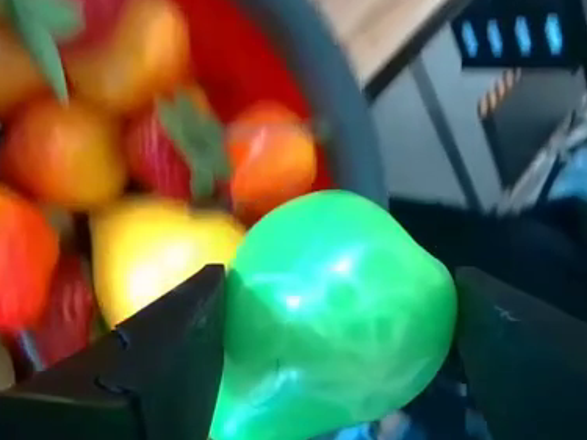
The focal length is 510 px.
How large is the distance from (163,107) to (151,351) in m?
0.08

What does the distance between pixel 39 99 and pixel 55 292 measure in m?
0.05

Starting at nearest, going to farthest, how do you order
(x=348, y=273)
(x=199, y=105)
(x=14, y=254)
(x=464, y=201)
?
(x=348, y=273) < (x=14, y=254) < (x=199, y=105) < (x=464, y=201)

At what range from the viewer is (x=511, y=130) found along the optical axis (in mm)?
2249

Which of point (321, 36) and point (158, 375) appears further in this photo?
point (321, 36)

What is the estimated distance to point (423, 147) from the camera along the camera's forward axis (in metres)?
1.92

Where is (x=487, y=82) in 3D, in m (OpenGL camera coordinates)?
(0.796, 0.566, -2.066)

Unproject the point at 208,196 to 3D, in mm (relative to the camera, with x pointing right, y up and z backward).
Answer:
(-23, 7, -139)

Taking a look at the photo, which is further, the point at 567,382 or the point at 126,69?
the point at 126,69

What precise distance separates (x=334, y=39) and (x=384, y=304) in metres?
0.08

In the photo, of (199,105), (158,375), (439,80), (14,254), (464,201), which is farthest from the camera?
(464,201)

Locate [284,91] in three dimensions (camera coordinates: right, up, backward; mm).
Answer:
(-3, 38, -148)

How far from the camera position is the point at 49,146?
0.411 ft

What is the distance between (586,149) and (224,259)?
265.2cm

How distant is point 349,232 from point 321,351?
2.3cm

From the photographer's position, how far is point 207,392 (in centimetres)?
8.9

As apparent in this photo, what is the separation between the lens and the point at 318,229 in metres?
0.10

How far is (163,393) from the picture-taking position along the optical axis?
6.8cm

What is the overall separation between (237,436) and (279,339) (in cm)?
2.6

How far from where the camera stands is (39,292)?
12.4 centimetres

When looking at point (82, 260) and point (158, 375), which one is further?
point (82, 260)

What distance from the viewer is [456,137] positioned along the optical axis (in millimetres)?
2020

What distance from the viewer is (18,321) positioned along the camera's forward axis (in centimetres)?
12.1
